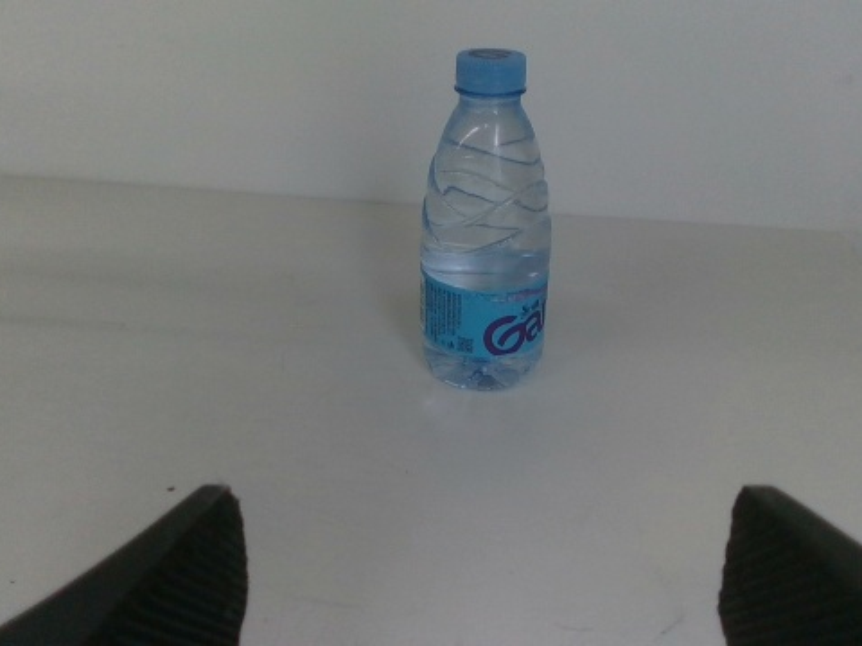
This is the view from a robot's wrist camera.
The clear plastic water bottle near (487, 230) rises 164mm from the table.
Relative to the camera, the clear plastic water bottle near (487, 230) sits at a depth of 379mm.
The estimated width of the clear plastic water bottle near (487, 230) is 61mm.
